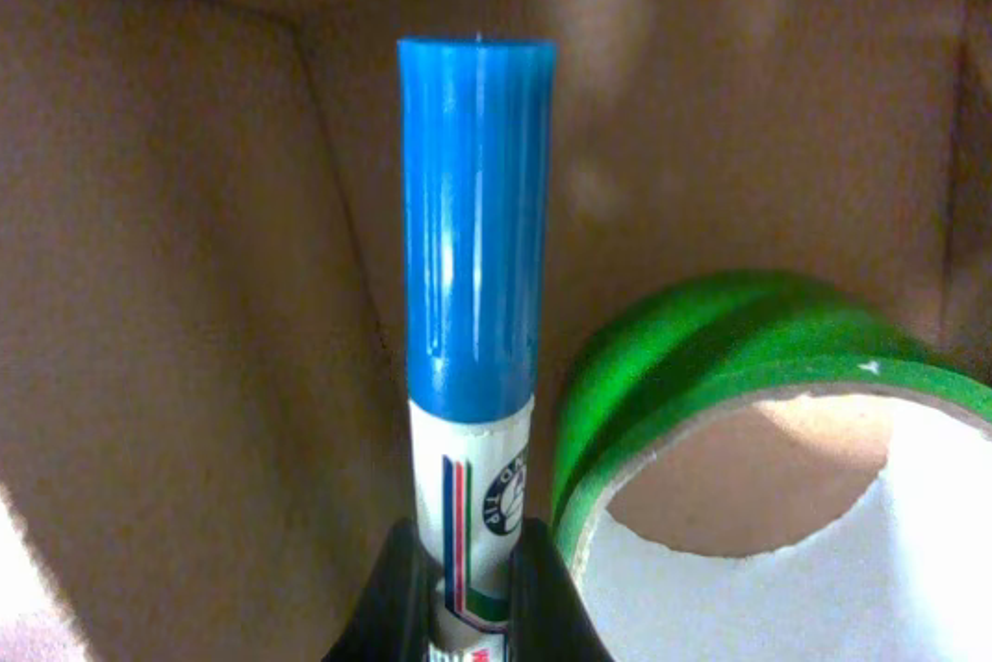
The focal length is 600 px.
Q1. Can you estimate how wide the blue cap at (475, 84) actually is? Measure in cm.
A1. About 1.5 cm across.

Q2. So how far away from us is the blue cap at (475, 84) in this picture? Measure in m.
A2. About 0.057 m.

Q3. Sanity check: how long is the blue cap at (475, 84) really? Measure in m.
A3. I make the blue cap at (475, 84) about 0.041 m.

